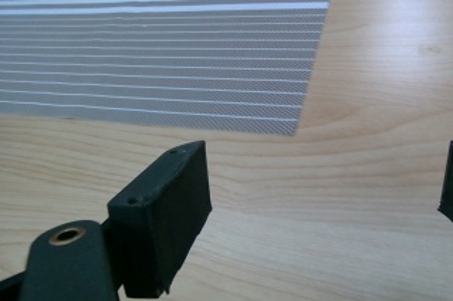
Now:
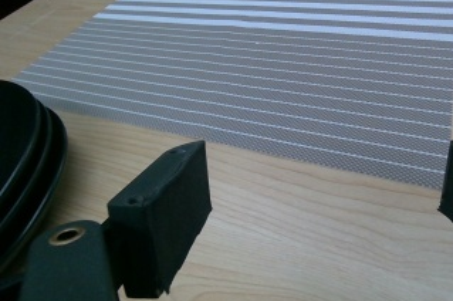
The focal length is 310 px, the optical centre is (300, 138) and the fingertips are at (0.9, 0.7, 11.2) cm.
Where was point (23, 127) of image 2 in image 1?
out of view
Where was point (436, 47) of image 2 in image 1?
[309, 14]
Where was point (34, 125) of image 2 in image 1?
out of view
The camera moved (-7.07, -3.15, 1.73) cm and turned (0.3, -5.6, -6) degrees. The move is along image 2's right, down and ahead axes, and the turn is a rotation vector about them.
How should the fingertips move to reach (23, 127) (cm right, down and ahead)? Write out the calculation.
Same point in image 1: out of view, so can't triangulate
Estimated depth ~ 20.5 cm
Right of the camera ~ -18.5 cm
Down from the camera ~ -0.8 cm
From the fingertips = (right, down, depth) - fingertips = (-18.5, -0.8, 20.5) - (0.9, 0.7, 11.2) = (-19.4, -1.5, 9.3) cm
Between the fingers? no
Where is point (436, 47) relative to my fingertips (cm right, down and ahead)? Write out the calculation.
Same point in image 1: (309, 14)
Lens distortion: small
With the camera's turn undone = (309, 14) rotated by (-0.3, 5.6, 6) degrees = (352, 18)
Shift in x = 352 - 436 = -84 px
Pixels from centre = 352 - 300 = 52 px
Depth = (focal length * move right - pixels from centre * move ahead) / shift = (310 * (-7.07) - 52 * 1.73) / (-84) = (-2191.7 - 89.96) / (-84) = -2281.66 / (-84) = 27.2 cm
Right of the camera = (x - centre x) * depth / focal length = (436 - 300) * 27.2 / 310 = 11.9 cm
Down from the camera = (y - centre y) * depth / focal length = (47 - 138) * 27.2 / 310 = -8.0 cm
From the fingertips = (right, down, depth) - fingertips = (11.9, -8.0, 27.2) - (0.9, 0.7, 11.2) = (11.0, -8.7, 16.0) cm
Between the fingers? no
